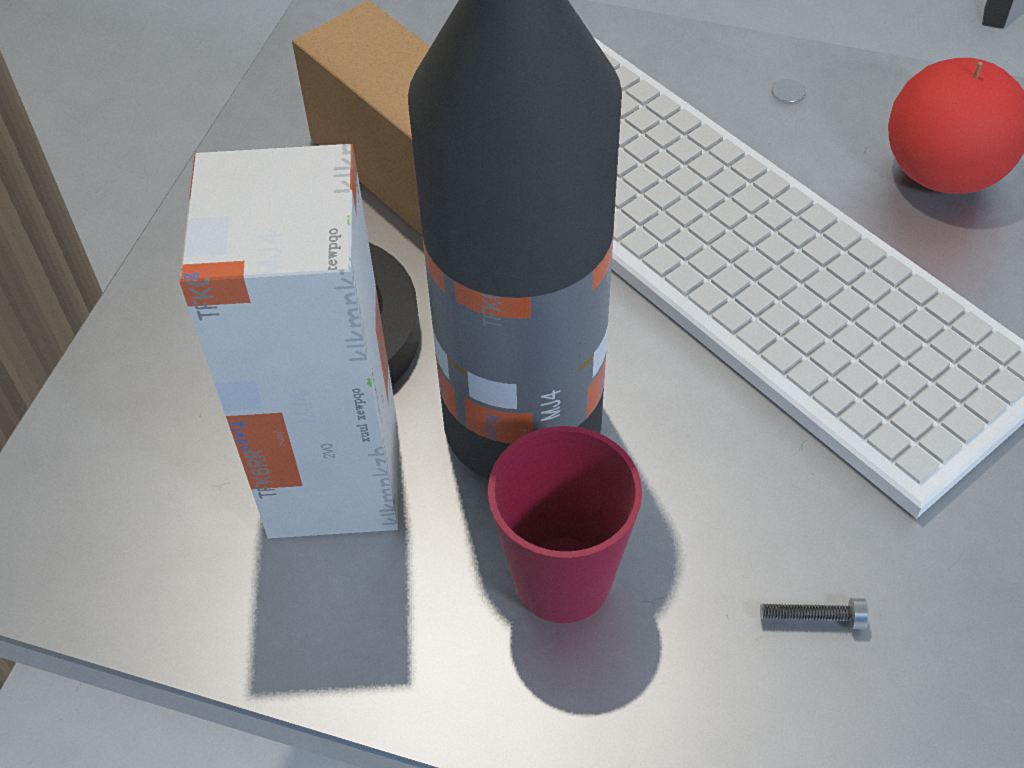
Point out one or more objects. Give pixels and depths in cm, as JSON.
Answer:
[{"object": "coin", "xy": [788, 91], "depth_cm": 87.0}, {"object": "box", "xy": [294, 334], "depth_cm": 54.2}]

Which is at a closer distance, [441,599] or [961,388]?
[441,599]

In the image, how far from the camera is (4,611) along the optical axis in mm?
654

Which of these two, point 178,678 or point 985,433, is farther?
point 985,433

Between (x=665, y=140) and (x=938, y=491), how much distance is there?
28.8 cm

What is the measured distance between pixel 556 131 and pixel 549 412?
179 mm

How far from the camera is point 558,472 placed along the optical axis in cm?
63.0

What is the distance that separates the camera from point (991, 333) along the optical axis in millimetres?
729

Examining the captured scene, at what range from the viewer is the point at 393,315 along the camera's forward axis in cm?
73.3

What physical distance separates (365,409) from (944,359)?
0.33 m

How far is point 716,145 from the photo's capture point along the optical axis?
2.688ft

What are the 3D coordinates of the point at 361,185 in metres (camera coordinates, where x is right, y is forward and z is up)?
(-0.096, 0.829, 0.127)

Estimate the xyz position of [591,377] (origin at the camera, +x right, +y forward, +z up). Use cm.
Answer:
(4.0, 64.4, 0.3)

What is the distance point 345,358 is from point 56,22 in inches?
72.34

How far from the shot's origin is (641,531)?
674 mm

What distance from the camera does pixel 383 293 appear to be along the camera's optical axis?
743 mm

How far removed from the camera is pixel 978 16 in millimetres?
2116

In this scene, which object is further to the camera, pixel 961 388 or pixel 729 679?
pixel 961 388
